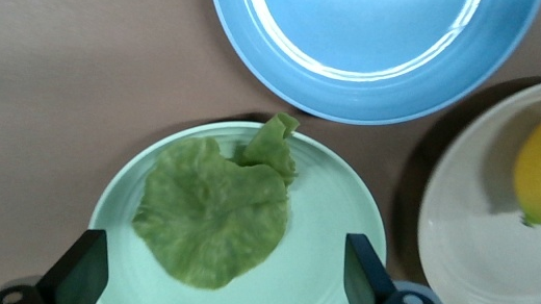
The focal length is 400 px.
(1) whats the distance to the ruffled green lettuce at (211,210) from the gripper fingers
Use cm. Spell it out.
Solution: Eleven centimetres
